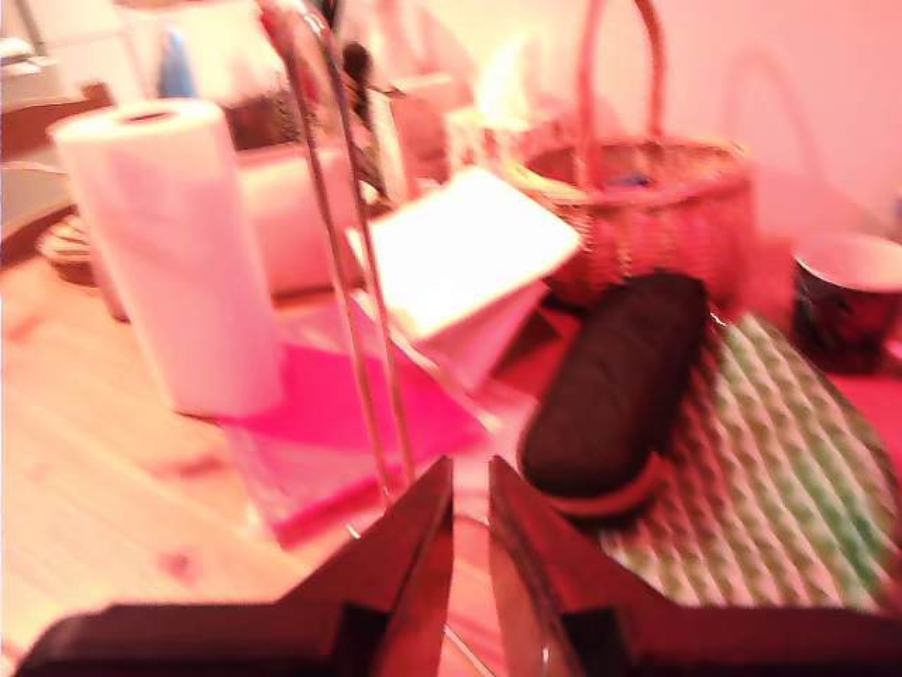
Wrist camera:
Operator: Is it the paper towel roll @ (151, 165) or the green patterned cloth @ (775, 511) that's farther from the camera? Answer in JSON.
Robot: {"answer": "paper towel roll"}
